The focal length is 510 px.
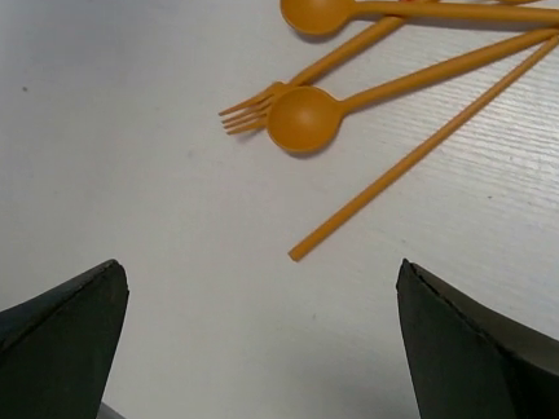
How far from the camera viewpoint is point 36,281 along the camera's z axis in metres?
0.431

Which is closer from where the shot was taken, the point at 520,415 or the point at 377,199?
the point at 520,415

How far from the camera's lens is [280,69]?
0.332 metres

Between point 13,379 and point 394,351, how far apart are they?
0.233 meters

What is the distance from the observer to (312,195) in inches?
12.40

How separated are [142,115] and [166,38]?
0.197ft

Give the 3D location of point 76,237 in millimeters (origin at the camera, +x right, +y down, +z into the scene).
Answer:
(-164, 23, 410)

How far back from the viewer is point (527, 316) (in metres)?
0.255

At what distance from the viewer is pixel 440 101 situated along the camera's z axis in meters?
0.283

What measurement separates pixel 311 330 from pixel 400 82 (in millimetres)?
156

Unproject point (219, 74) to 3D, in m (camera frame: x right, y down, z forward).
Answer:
(-0.042, -0.094, 0.354)

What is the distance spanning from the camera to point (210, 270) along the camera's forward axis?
347 millimetres

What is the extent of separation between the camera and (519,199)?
260mm

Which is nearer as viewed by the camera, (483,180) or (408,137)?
(483,180)

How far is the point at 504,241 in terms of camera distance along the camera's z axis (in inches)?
10.33

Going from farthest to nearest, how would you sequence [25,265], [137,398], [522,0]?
[25,265] > [137,398] > [522,0]

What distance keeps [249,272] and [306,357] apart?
6.6 centimetres

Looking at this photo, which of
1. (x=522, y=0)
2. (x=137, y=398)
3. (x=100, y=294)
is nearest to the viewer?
(x=100, y=294)

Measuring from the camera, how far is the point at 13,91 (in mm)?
461

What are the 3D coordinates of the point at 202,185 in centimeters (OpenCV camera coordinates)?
(-5.4, -1.7, 35.5)

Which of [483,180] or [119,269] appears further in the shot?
[483,180]

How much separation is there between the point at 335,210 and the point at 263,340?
3.80 inches

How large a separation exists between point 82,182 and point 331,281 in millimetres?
228
